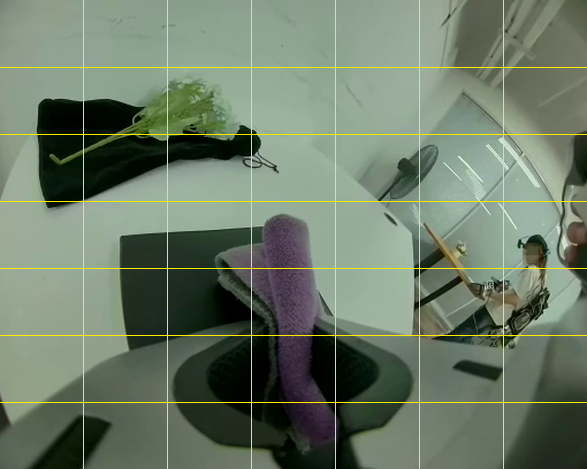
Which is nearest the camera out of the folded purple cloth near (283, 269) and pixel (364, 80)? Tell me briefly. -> The nearer one is the folded purple cloth near (283, 269).
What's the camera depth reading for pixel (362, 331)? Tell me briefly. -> Close to 8cm.
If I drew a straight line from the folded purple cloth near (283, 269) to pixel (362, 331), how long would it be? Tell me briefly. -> That's roughly 5cm.
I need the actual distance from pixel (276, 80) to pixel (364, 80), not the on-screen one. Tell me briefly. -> Approximately 53cm.
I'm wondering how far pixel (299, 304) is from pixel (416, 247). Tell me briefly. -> I'd say 272cm.
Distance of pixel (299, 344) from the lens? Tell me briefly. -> The depth is 8cm.
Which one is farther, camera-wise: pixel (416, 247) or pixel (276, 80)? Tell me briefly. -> Pixel (416, 247) is more distant.
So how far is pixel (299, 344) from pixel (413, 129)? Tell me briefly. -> I'd say 255cm.
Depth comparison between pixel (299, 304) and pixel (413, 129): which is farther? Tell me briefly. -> Pixel (413, 129), I'd say.
